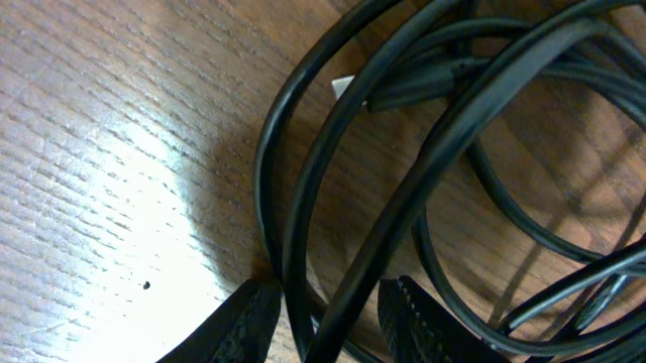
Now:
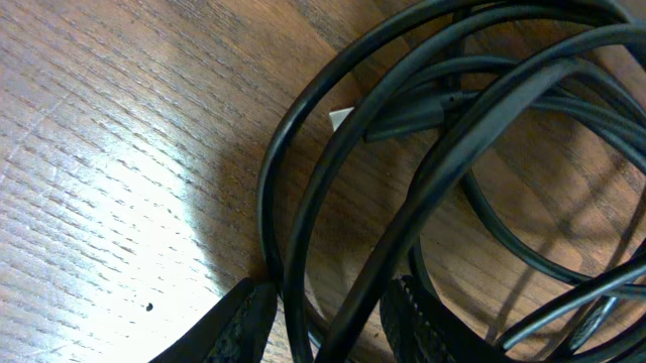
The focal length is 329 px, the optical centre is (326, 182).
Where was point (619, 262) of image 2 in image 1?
[629, 241]
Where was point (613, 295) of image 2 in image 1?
[623, 274]
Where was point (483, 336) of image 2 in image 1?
[488, 316]
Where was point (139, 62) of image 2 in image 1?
[129, 23]
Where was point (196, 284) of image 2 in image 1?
[193, 262]
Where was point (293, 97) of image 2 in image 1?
[294, 63]
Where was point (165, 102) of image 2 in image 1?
[157, 68]
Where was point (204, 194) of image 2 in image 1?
[201, 167]
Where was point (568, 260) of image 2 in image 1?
[577, 238]
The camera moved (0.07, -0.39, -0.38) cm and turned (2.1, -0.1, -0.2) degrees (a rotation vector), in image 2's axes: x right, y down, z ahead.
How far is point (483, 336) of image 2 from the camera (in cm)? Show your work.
Same point in image 1: (488, 316)
Lens distortion: small
Corrected for the turn = (488, 316) rotated by (-2.1, 0.1, 0.2) degrees = (491, 331)
Disparity in x = 491 - 483 = 8 px, too small to triangulate
Depth ≈ 11.6 cm
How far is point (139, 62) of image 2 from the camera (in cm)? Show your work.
Same point in image 1: (129, 23)
Lens distortion: small
Corrected for the turn = (129, 23) rotated by (-2.1, 0.1, 0.2) degrees = (134, 37)
Disparity in y = 37 - 62 = -25 px
Pixels from centre = 37 - 182 = -145 px
Depth = (focal length × move down - pixels from centre × move ahead) / disparity = (329 × (-0.39) - (-145) × (-0.38)) / (-25) = (-128.31 - 55.1) / (-25) = -183.41 / (-25) = 7.3 cm
